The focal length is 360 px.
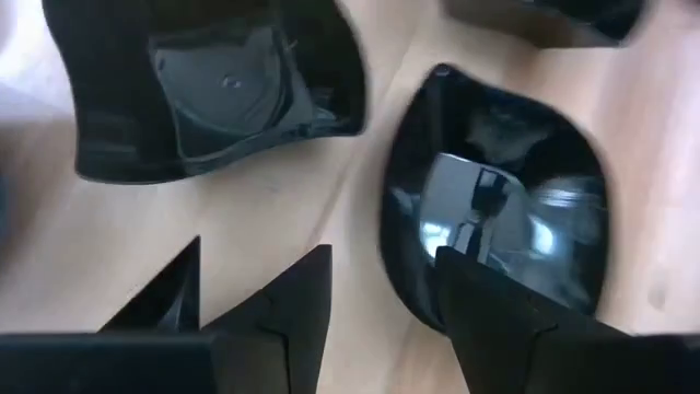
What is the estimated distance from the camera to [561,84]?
0.161m

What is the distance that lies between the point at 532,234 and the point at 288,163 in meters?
0.096

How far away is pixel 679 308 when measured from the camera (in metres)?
0.148

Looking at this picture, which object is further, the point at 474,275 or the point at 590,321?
the point at 474,275

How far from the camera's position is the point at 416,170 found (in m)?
0.130

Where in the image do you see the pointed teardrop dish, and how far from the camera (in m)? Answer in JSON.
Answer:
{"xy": [498, 208], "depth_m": 0.134}

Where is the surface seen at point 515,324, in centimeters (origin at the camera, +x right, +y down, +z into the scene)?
(2.9, 2.2, 6.4)

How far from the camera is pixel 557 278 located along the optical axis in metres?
0.126

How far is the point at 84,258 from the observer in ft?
0.407

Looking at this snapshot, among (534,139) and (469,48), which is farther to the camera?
(469,48)

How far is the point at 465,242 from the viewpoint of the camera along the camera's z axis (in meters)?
0.131

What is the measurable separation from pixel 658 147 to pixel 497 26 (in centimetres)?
9.3

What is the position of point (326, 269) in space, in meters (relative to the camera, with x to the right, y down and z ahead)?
(-0.007, 0.018, 0.091)

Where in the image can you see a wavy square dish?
(208,81)

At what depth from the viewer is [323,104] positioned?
0.393ft

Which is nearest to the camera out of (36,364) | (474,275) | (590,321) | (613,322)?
(36,364)

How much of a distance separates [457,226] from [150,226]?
0.113m

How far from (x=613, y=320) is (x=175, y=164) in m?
0.174

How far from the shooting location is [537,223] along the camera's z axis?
0.132m
